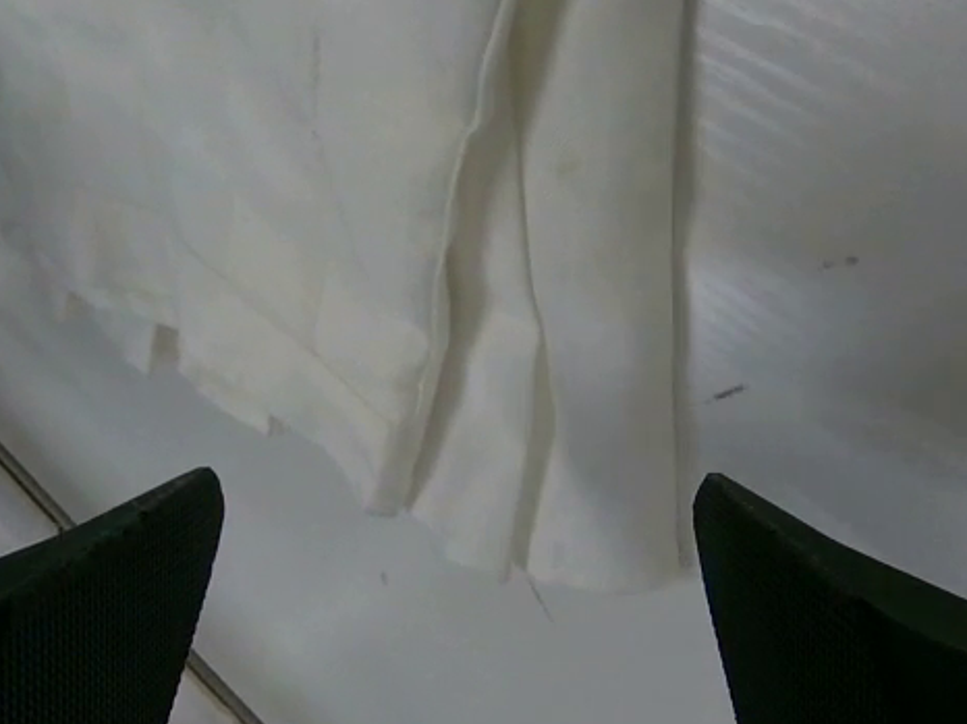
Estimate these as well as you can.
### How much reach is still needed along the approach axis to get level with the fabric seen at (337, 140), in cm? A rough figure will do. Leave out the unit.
9

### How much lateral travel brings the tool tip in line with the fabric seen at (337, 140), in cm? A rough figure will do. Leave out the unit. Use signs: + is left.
+3

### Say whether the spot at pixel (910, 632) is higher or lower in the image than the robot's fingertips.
lower

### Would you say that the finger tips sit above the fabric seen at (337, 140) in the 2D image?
no

